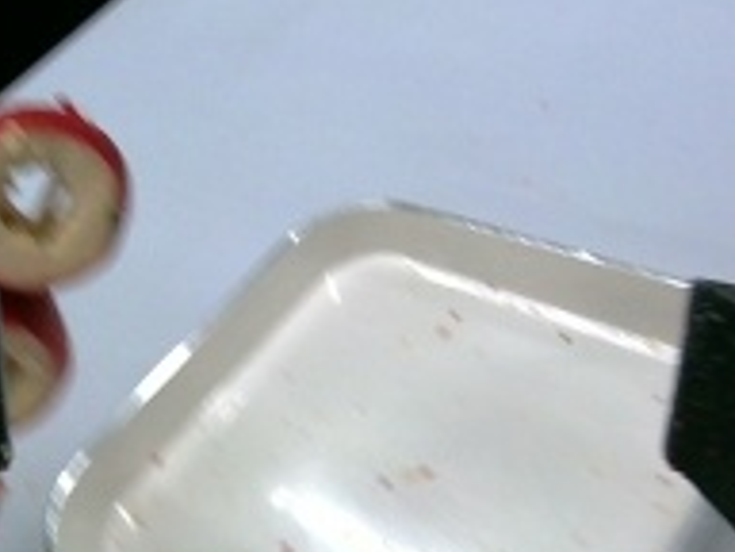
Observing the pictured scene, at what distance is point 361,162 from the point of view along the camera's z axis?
32.6 cm

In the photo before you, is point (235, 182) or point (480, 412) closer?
point (480, 412)

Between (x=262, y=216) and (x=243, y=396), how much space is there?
0.300 ft

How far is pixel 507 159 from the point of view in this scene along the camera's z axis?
0.30m

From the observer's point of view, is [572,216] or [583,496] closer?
[583,496]

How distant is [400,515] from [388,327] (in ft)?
0.21

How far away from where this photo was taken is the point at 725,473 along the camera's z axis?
9.2cm

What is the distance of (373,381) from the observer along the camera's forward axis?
9.61 inches

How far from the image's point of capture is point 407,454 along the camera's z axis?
0.22m

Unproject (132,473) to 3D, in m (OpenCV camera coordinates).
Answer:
(-0.072, 0.060, 0.248)

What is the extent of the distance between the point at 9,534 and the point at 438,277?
159 mm

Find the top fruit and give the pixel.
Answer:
[36, 189]

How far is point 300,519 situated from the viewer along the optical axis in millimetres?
220

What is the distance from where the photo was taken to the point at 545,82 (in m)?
0.32

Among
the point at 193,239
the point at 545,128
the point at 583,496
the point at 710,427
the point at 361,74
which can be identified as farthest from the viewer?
the point at 361,74

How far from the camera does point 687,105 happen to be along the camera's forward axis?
28.5cm

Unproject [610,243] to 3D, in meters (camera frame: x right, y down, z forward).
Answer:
(0.070, -0.010, 0.255)

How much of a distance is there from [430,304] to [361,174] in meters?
0.08
